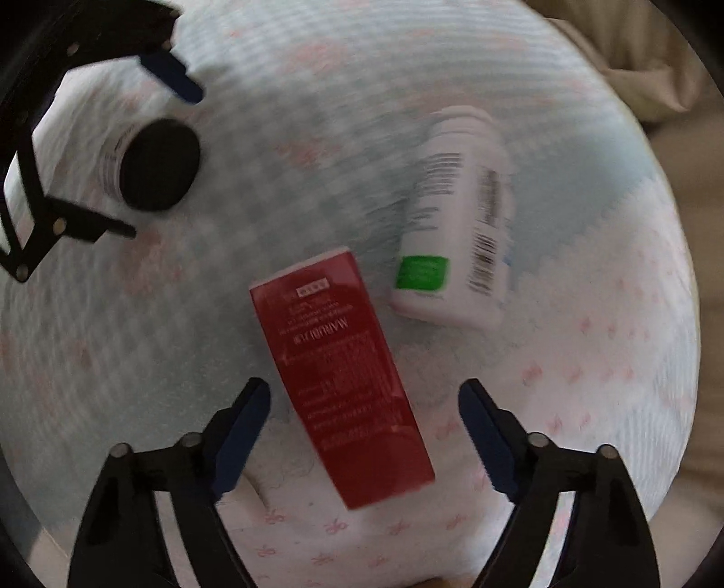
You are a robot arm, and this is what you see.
[request] what is distance between the bottle at pixel [457, 225] and the red box at pixel [340, 375]
I need it in centimeters. Answer in a sentence.
[reply] The bottle at pixel [457, 225] and the red box at pixel [340, 375] sit about 7.1 centimetres from each other.
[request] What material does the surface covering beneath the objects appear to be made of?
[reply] Patterned fabric
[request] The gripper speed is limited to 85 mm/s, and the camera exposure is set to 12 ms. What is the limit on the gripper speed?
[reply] 85 mm/s
[request] What distance is the red box at pixel [340, 375] from the camera at, in centimeters? Answer in a sentence.
[reply] The estimated depth of the red box at pixel [340, 375] from the camera is 9.9 centimetres.
[request] how far between the surface at [247, 236] and the surface at [387, 375]
I need it in centimeters. Answer in a sentence.
[reply] The Euclidean distance from the surface at [247, 236] to the surface at [387, 375] measures 9.4 centimetres.
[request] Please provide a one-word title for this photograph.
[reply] Packaging
[request] If I'm looking through this camera, how far away is the bottle at pixel [457, 225], in centimeters? Answer in a sentence.
[reply] The depth of the bottle at pixel [457, 225] is 9.8 centimetres.
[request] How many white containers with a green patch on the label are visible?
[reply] There is one such container visible.
